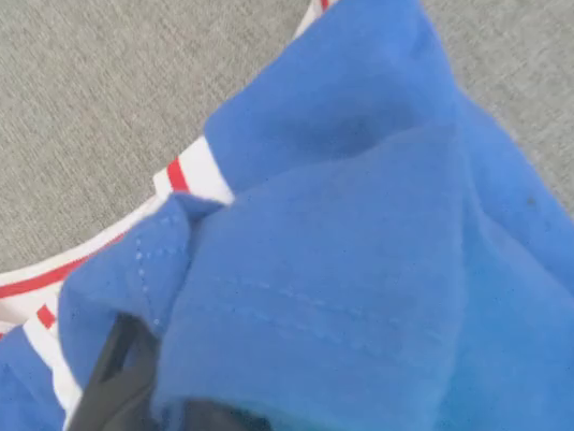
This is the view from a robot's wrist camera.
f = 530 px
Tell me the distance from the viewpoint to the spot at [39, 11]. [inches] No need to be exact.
7 inches
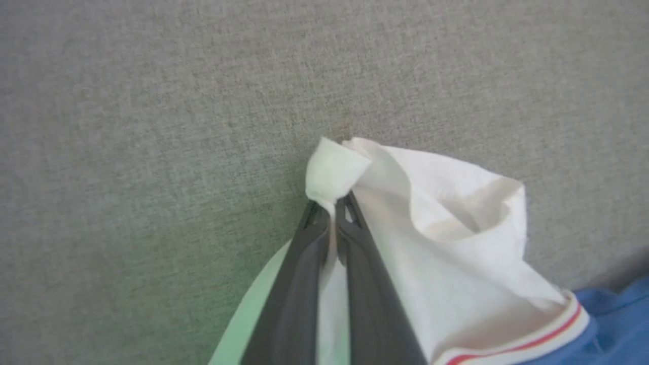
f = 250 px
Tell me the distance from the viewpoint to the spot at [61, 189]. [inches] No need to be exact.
3 inches
